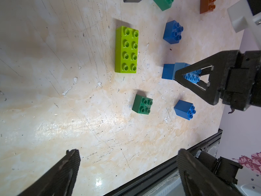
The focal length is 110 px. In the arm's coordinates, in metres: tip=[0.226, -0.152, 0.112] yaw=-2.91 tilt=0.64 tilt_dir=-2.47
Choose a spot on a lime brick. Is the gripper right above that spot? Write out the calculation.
Lime brick: at (126, 49)
Going straight down, the gripper lands at: (91, 115)
Gap right in the picture ≈ 0.053 m
Gap up in the picture ≈ 0.097 m
Picture right, in the arm's axes = (cos(yaw), sin(yaw)) = (cos(-2.91), sin(-2.91)) = (-0.973, -0.230)
Picture up, in the arm's axes = (-sin(yaw), cos(yaw)) = (0.230, -0.973)
Move = gap right × picture right + gap up × picture up = 0.053 × (-0.973, -0.230) + 0.097 × (0.230, -0.973) = (-0.029, -0.107) m
New position = tip + move = (0.226, -0.152) + (-0.029, -0.107) = (0.197, -0.259) m
Distance to move = √((-0.029)² + (-0.107)²) = 0.111 m
Lined up (within 0.02 m)? 0.111 ≥ 0.02, so no
